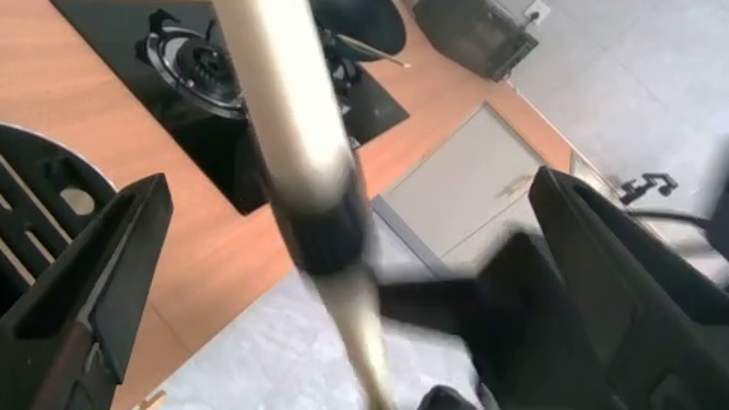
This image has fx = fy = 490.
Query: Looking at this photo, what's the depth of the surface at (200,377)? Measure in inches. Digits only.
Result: 53.0
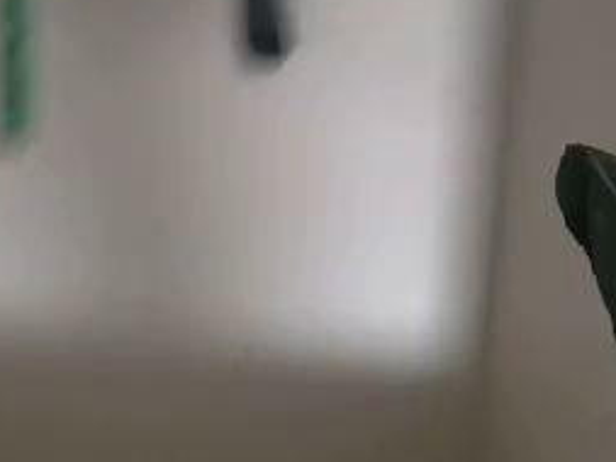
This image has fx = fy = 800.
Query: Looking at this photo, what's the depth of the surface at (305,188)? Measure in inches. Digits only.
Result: 15.0
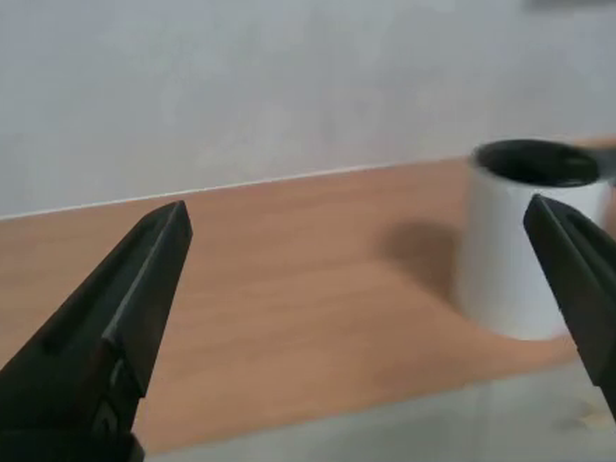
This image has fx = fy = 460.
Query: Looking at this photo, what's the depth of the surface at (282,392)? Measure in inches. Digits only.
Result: 19.8
